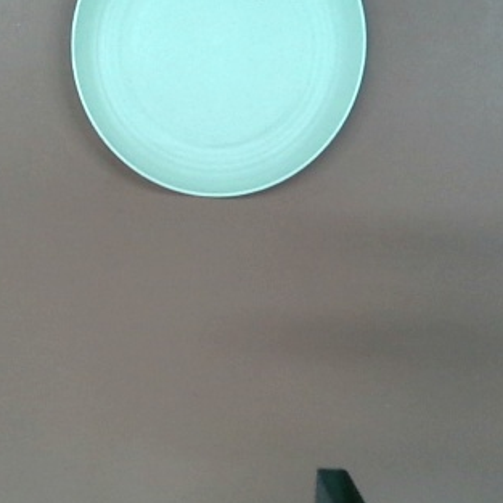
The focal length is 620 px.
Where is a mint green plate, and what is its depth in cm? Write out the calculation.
Location: (219, 24)
Edge pixels: (73, 42), (365, 42)
Span in the image = 365 − 73 = 292 px
Physical span ≈ 22.6 cm
Depth = focal length × physical span / span in the image = 620 × 22.6 / 292 = 48.0 cm
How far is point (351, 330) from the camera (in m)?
0.560
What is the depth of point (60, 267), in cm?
55.1
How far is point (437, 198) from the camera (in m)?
0.525
